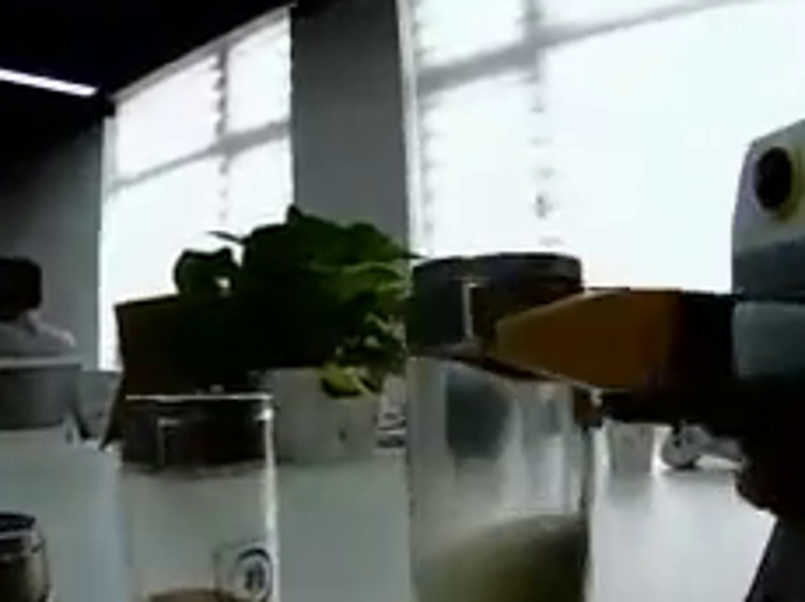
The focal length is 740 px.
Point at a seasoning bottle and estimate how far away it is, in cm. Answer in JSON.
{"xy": [197, 449], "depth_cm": 23.3}
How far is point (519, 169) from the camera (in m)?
2.602
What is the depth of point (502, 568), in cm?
18.3
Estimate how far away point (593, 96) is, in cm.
239.3
